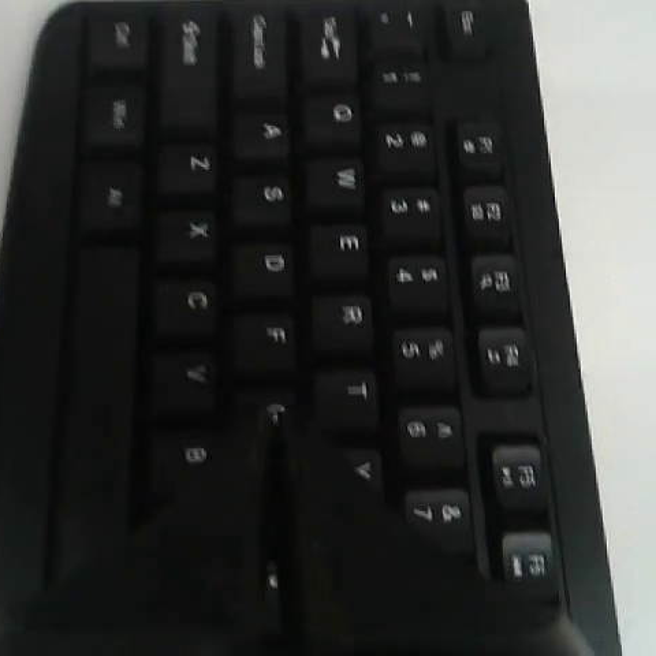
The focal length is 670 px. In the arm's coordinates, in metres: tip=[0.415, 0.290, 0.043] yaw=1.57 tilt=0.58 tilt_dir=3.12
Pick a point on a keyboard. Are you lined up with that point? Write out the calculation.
Keyboard: at (269, 196)
Going straight down, the gripper lands at: (267, 480)
Gap right in the image ≈ -0.001 m
Gap up in the image ≈ 0.069 m
Image right, in the arm's axes = (cos(yaw), sin(yaw)) = (cos(1.57), sin(1.57)) = (0.001, 1.000)
Image up, in the arm's axes = (-sin(yaw), cos(yaw)) = (-1.000, 0.001)
Move = gap right * image right + gap up * image up = -0.001 * (0.001, 1.000) + 0.069 * (-1.000, 0.001) = (-0.069, -0.001) m
Target = tip + move = (0.415, 0.290) + (-0.069, -0.001) = (0.346, 0.289) m
Length of the move = sqrt((-0.069)^2 + (-0.001)^2) = 0.069 m
Lined up (within 0.02 m)? 0.069 >= 0.02, so no
